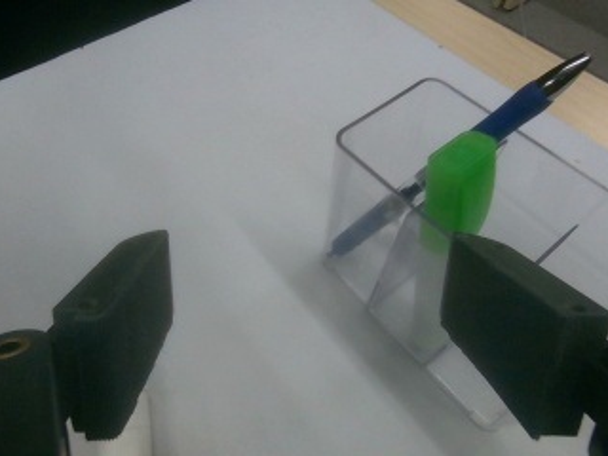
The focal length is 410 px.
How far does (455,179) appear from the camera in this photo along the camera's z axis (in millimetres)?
139

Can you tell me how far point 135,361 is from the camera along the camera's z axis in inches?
2.87

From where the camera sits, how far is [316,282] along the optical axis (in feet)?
0.803

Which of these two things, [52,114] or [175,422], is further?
[52,114]

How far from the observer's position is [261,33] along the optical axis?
37.1cm

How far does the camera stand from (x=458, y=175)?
13.8cm

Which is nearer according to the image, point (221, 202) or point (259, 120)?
point (221, 202)

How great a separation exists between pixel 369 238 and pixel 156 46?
28.8 cm

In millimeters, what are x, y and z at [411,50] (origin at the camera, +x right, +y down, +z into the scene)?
(91, -152, 362)

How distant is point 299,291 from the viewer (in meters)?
0.241

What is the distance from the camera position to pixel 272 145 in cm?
30.0

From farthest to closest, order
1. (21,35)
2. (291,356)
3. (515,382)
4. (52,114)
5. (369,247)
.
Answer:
(21,35) → (52,114) → (291,356) → (369,247) → (515,382)

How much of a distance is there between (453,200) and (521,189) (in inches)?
2.33

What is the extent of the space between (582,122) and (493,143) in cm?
27.0

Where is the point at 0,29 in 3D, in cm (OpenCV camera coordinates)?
(-27.9, -18.3, 35.5)

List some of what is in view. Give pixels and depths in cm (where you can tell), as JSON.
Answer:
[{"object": "clear organiser", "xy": [439, 236]}, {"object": "blue pen", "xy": [500, 113], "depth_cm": 16.4}]

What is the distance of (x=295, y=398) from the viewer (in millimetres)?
211
